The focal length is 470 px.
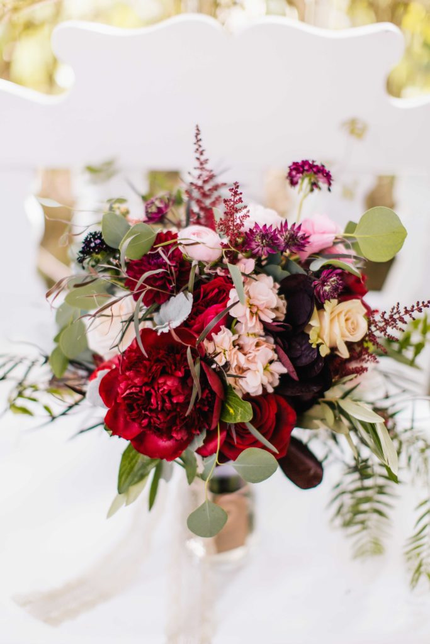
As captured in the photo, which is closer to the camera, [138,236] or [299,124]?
[138,236]

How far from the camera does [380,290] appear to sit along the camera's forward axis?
260 cm

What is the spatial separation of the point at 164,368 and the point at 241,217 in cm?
17

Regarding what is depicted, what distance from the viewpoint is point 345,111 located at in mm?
978

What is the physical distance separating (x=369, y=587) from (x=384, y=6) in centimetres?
234

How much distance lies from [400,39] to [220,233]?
63cm

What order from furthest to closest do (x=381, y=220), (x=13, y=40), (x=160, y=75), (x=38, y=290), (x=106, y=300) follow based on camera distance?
(x=13, y=40) → (x=38, y=290) → (x=160, y=75) → (x=106, y=300) → (x=381, y=220)

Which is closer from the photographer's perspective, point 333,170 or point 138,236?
point 138,236

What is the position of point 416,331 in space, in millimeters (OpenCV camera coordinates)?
(318, 15, 743)

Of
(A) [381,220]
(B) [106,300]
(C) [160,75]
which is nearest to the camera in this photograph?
(A) [381,220]

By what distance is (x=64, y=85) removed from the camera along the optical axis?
91.8 inches

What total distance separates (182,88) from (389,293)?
715 mm

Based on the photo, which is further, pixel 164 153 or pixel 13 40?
pixel 13 40

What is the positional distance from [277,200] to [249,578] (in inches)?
70.0

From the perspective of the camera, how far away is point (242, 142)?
1033mm

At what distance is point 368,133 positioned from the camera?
3.27 ft

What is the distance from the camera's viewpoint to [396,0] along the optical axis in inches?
81.0

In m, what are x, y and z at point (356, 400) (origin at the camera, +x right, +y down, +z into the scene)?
(0.18, 0.10, 0.61)

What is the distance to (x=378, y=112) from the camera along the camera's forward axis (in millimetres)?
966

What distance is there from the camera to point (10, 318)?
120 centimetres

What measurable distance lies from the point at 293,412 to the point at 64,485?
512 millimetres

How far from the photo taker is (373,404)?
0.67 m

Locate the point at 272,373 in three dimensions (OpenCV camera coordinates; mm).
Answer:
(62, 56, 504)
